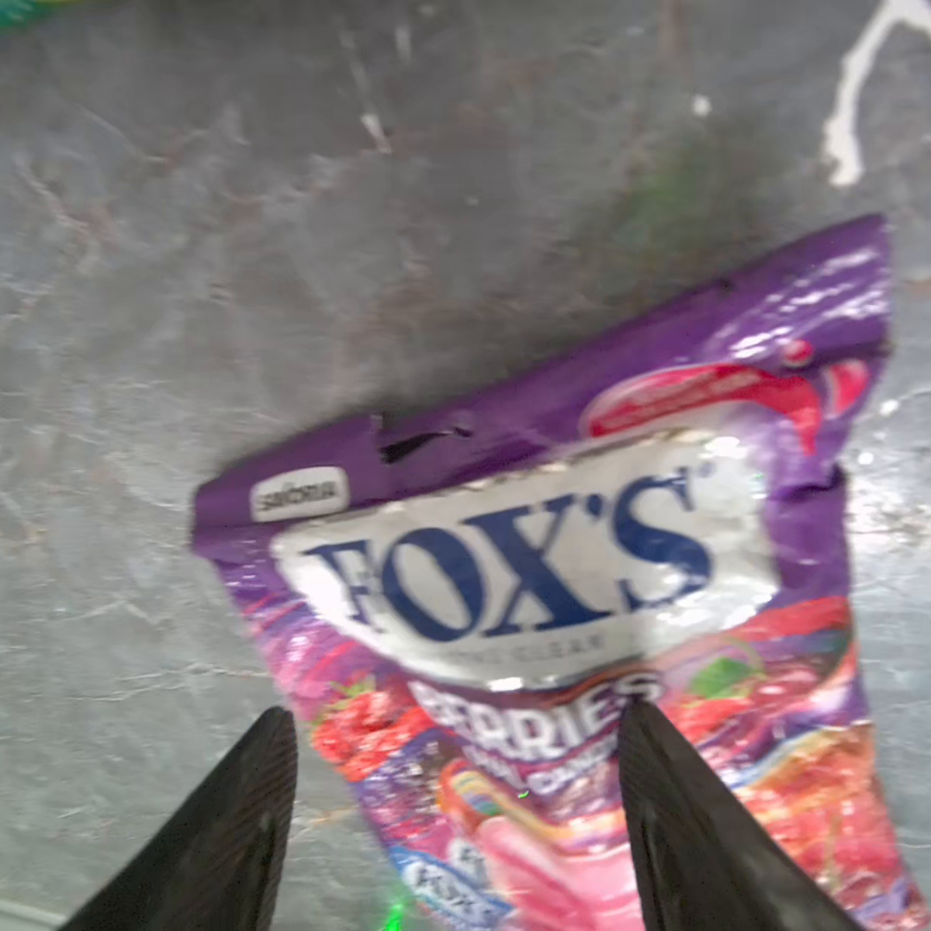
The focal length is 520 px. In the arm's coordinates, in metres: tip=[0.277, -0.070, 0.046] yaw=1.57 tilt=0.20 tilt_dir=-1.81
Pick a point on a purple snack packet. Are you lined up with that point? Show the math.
Purple snack packet: at (553, 551)
Spot straight below the gripper: (458, 712)
Gap right in the picture ≈ 0.015 m
Gap up in the picture ≈ 0.037 m
Picture right, in the arm's axes = (cos(yaw), sin(yaw)) = (cos(1.57), sin(1.57)) = (0.001, 1.000)
Picture up, in the arm's axes = (-sin(yaw), cos(yaw)) = (-1.000, 0.001)
Move = gap right · picture right + gap up · picture up = 0.015 · (0.001, 1.000) + 0.037 · (-1.000, 0.001) = (-0.037, 0.015) m
Target = tip + move = (0.277, -0.070) + (-0.037, 0.015) = (0.240, -0.055) m
Distance to move = √((-0.037)² + 0.015²) = 0.040 m
Lined up (within 0.02 m)? 0.040 ≥ 0.02, so no
